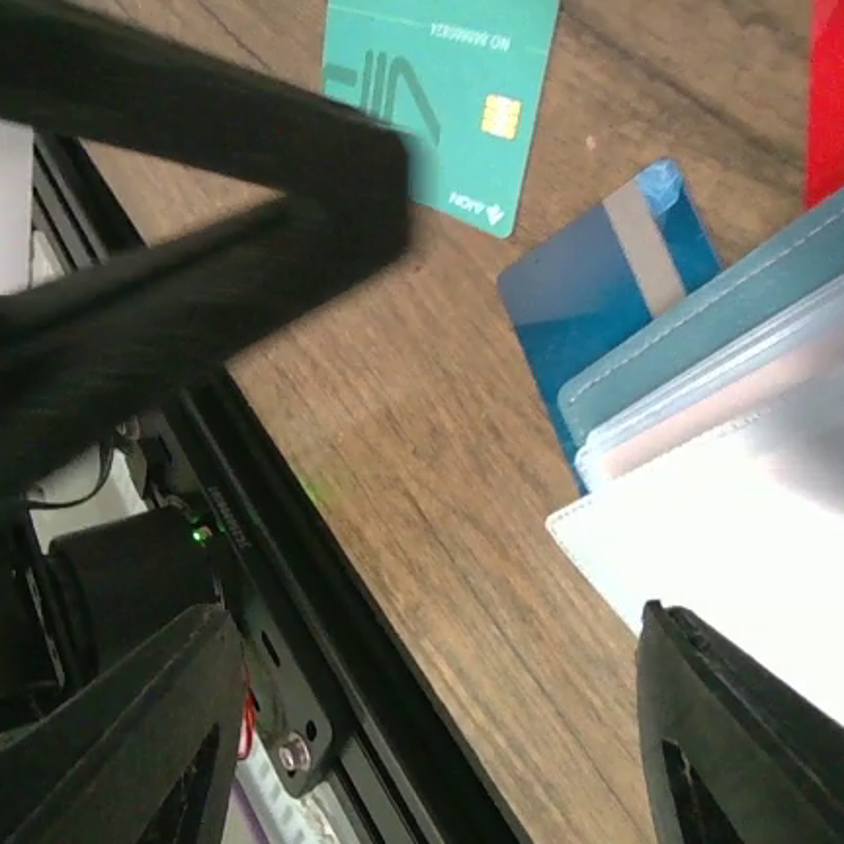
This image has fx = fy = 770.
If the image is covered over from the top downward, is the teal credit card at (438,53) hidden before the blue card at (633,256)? yes
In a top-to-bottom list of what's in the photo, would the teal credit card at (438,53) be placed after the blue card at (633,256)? no
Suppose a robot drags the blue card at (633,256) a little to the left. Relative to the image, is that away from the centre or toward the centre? toward the centre
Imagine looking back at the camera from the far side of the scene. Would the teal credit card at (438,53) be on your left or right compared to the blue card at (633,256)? right
